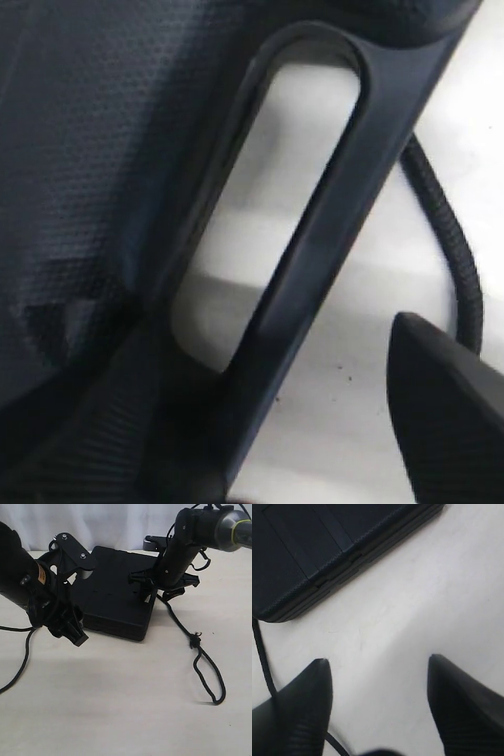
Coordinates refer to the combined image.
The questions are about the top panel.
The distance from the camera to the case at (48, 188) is 4.1 inches.
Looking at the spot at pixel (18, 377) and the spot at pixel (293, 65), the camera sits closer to the spot at pixel (18, 377).
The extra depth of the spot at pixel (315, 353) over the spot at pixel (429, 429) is 2.5 inches.
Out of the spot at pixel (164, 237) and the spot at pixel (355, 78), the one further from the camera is the spot at pixel (355, 78).
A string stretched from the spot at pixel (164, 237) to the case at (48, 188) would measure 1.0 inches.
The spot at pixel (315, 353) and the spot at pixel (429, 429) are 2.6 inches apart.
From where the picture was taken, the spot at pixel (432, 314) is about 6.1 inches away.
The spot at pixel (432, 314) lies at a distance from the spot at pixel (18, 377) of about 4.4 inches.
